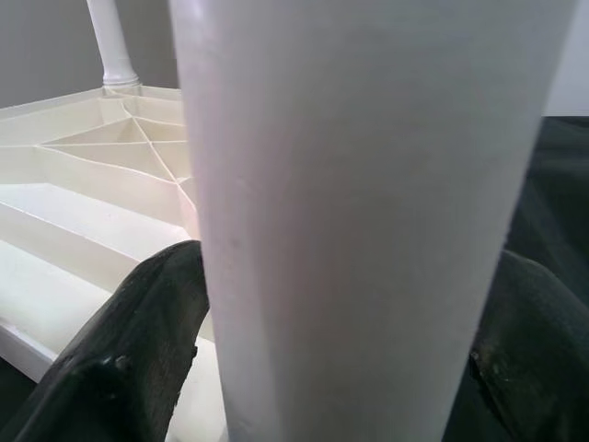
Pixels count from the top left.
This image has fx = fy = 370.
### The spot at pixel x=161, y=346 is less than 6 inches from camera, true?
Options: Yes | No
Yes

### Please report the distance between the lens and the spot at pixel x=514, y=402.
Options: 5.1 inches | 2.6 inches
2.6 inches

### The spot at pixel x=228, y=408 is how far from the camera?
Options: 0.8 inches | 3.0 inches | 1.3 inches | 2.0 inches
3.0 inches

